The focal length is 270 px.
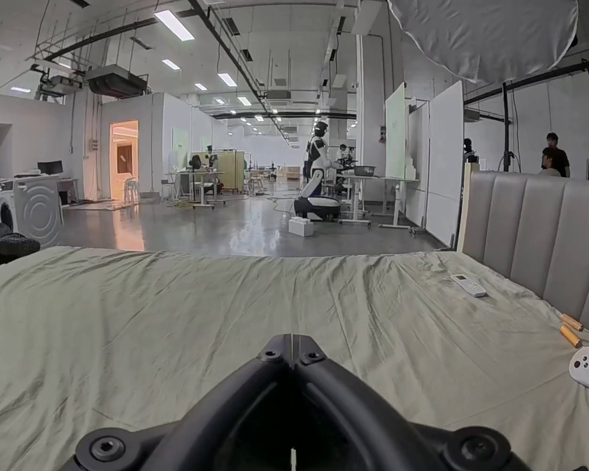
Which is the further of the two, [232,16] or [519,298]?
[232,16]

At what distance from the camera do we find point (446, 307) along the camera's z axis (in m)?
0.603

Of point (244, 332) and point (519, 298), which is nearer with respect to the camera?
point (244, 332)

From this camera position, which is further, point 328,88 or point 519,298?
point 328,88

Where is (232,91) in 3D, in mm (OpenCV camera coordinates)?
(-1893, -4335, 7227)

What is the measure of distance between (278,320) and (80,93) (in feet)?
27.843

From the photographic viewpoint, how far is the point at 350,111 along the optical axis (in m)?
6.926

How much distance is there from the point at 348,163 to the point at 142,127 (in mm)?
5721

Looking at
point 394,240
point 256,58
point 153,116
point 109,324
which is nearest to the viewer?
point 109,324

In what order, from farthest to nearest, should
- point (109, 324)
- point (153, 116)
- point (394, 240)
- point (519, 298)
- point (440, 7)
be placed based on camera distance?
point (153, 116), point (394, 240), point (440, 7), point (519, 298), point (109, 324)

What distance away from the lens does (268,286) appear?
76.3 cm

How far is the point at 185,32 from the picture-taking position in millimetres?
3690

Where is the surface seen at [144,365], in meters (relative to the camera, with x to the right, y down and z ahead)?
(-0.265, 0.234, 0.396)

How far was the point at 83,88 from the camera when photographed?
514.2 centimetres

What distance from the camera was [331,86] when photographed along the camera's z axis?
678.9 centimetres

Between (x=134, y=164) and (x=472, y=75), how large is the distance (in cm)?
786.6

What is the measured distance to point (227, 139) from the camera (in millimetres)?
7251

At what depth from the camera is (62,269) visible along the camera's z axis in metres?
0.752

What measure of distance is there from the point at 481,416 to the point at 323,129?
165.12 inches

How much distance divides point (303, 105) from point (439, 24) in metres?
7.075

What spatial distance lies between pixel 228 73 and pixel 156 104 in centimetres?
226.6

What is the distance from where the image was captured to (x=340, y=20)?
16.675ft

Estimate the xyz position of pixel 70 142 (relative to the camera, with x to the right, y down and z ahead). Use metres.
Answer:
(-6.150, -2.454, 5.369)
